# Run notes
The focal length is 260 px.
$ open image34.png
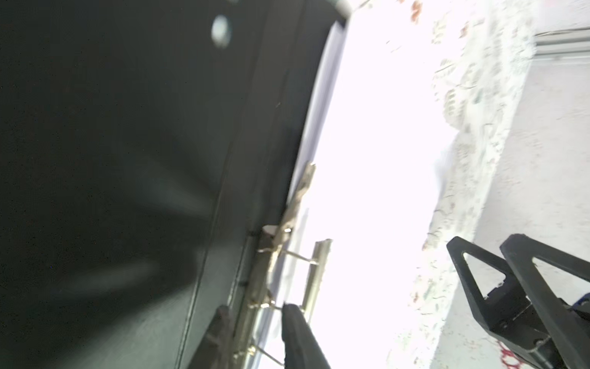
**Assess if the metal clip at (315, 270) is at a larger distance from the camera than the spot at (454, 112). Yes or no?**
no

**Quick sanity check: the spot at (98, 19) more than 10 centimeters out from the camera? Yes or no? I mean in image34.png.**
no

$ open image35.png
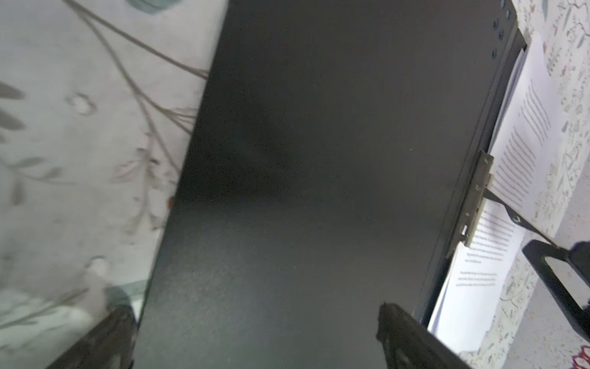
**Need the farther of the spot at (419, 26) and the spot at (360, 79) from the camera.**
the spot at (419, 26)

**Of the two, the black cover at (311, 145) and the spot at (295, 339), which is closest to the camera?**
the black cover at (311, 145)

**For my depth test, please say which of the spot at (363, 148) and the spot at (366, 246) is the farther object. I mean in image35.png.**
the spot at (366, 246)

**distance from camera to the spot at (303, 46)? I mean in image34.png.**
11.7 centimeters

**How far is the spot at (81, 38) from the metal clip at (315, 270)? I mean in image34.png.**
12.2 centimeters

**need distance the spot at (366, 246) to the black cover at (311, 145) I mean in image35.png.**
8.3 centimeters

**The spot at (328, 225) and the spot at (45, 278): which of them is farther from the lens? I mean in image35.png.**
the spot at (328, 225)

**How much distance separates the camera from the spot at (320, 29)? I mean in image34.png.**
12.2 centimeters

